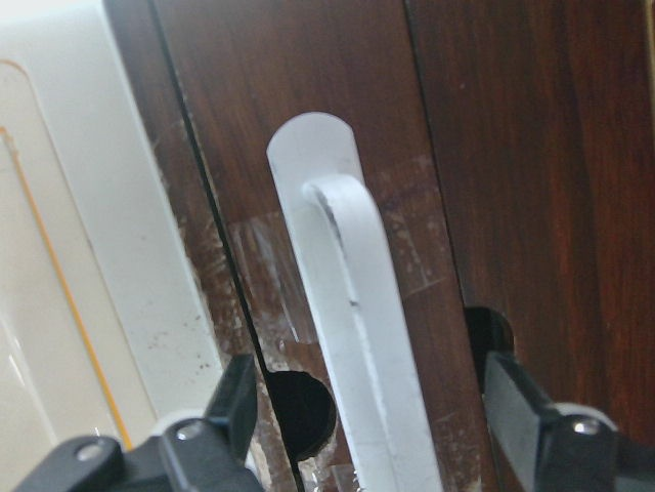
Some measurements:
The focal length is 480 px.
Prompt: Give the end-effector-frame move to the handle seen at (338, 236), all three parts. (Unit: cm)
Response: 1.1 left, 4.3 up and 0.5 back

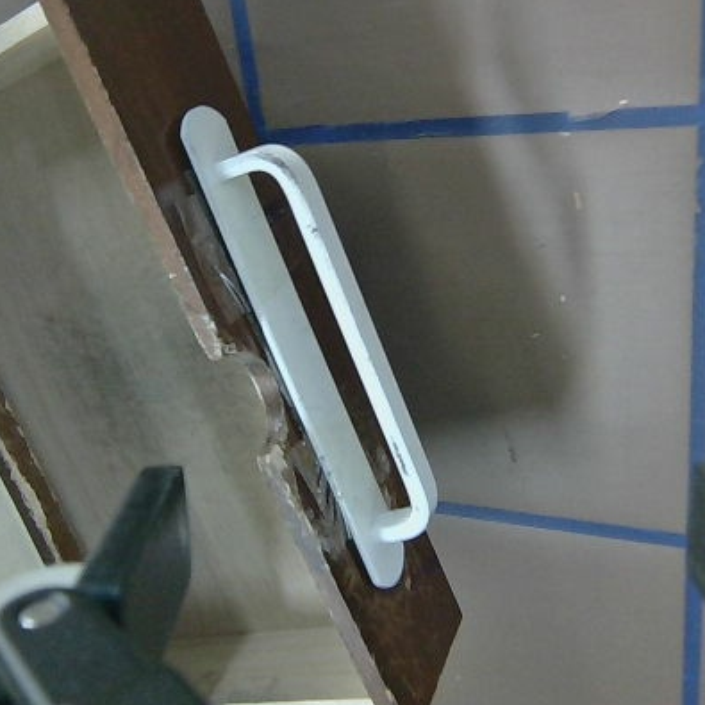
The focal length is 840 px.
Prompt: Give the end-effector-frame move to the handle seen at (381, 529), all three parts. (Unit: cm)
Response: 1.3 left, 9.7 down and 15.8 forward

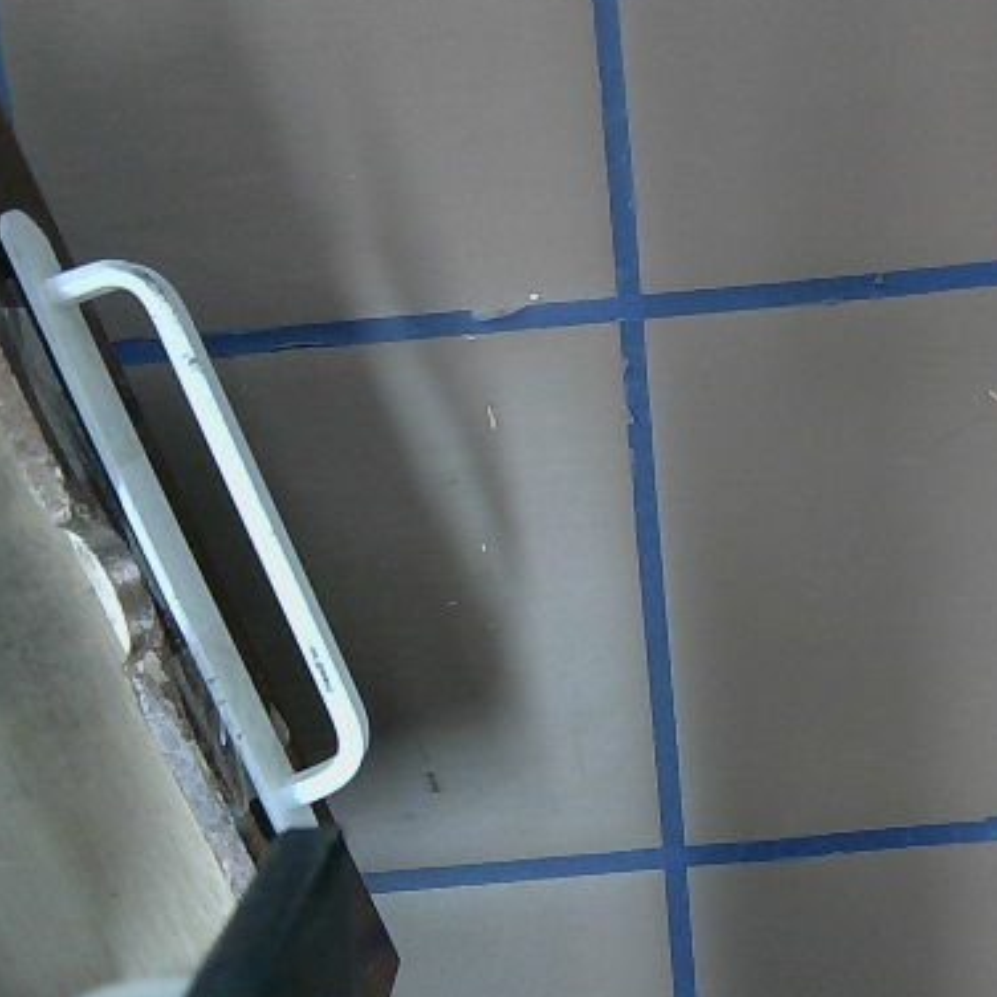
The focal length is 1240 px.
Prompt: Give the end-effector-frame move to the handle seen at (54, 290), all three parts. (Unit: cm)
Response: 17.4 left, 7.0 up and 19.6 forward

